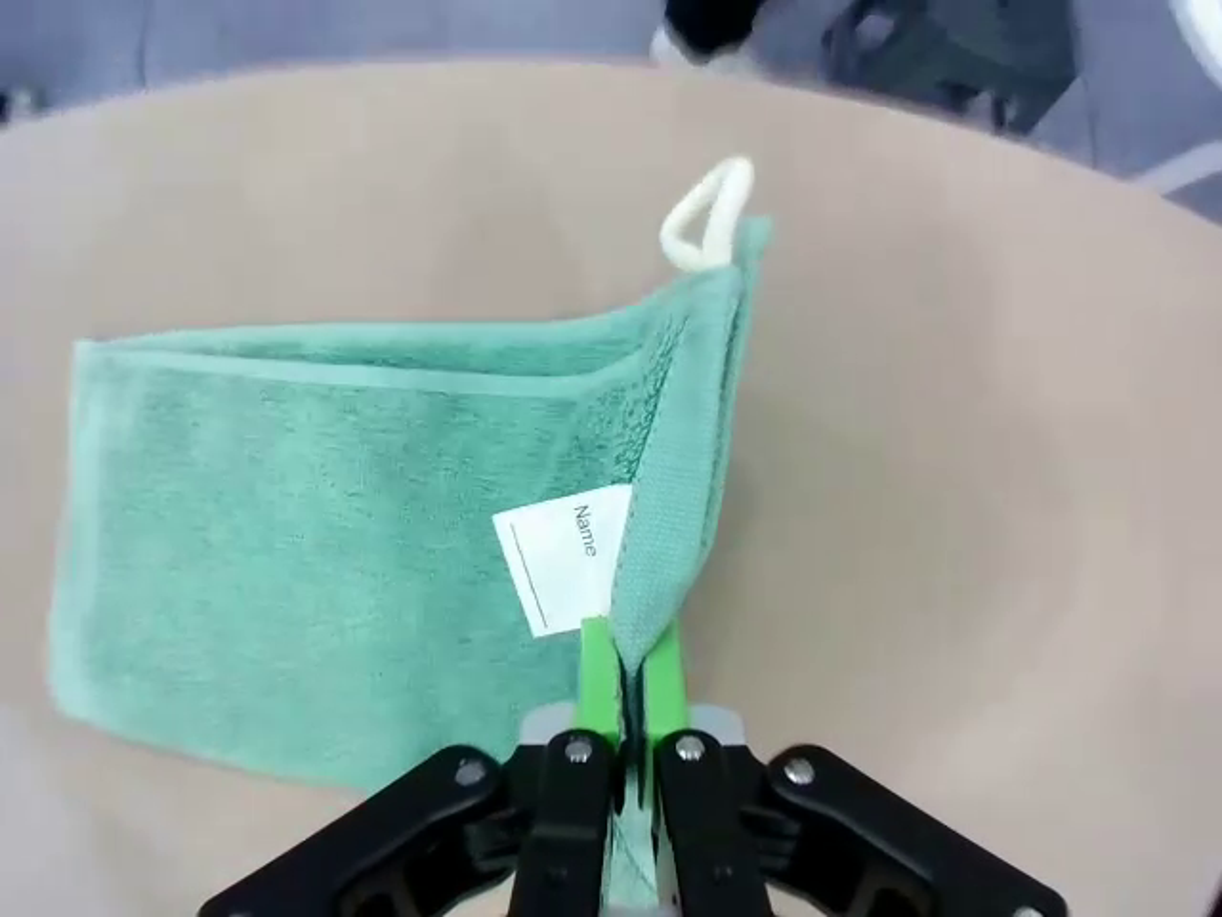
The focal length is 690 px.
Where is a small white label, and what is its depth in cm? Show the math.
Position in the image: (558, 543)
Edges: (561, 499), (588, 616)
Span in pixels = sqrt((588 - 561)^2 + (616 - 499)^2) = 120 px
Physical span: about 2.4 cm
Distance = focal length * physical span / span in pixels = 690 * 2.4 / 120 = 13.8 cm
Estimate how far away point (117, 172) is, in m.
0.239
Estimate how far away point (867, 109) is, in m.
0.245
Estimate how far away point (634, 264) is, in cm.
24.7
